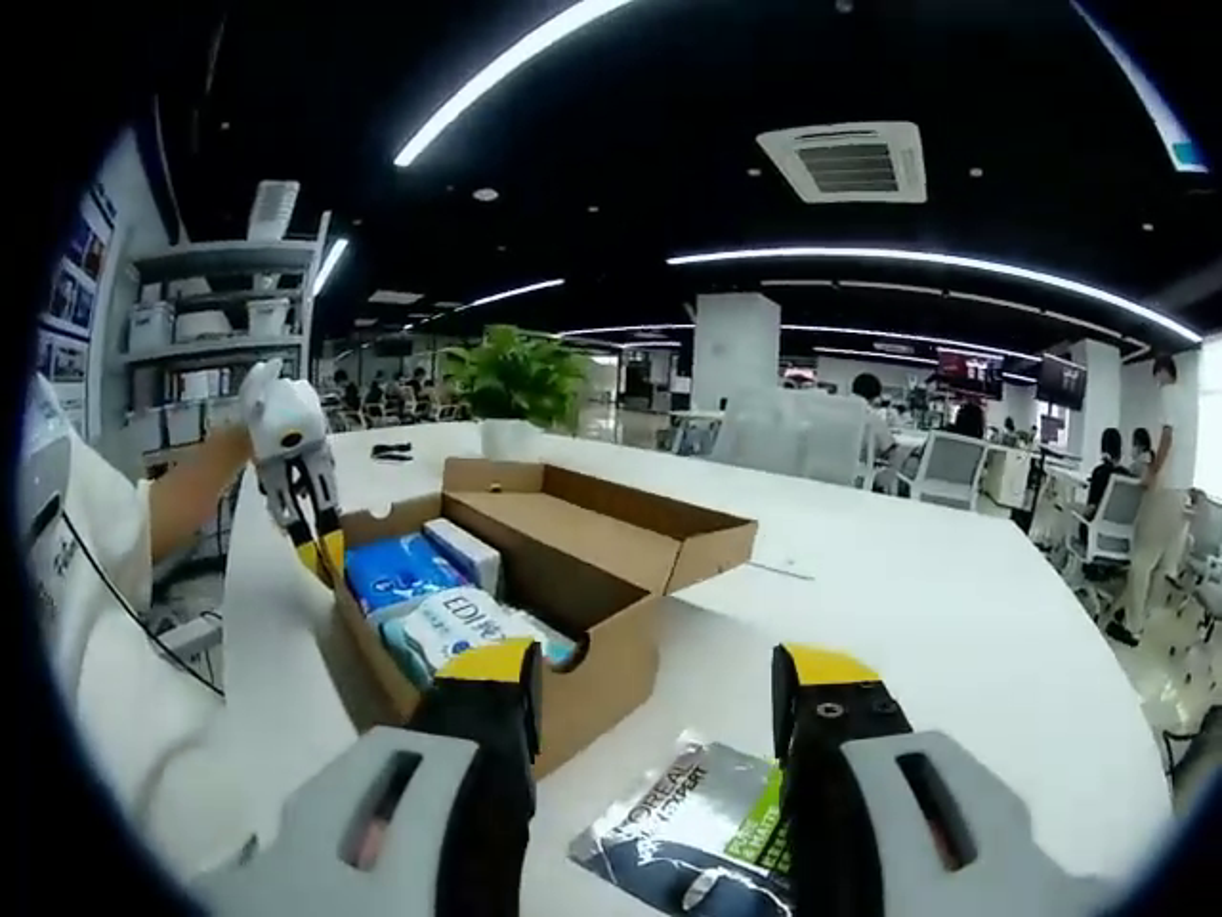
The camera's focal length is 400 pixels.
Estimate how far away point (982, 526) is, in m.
0.66
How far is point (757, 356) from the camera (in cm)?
547.0
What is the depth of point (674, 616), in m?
0.37
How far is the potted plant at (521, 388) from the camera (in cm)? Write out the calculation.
Actual size: about 28.1 cm
Endpoints: (470, 412), (583, 359)
Size in pixels = sqrt((583 - 470)^2 + (412 - 359)^2) = 125 px
Distance = focal length * actual size / size in pixels = 400 * 28.1 / 125 = 89.9 cm
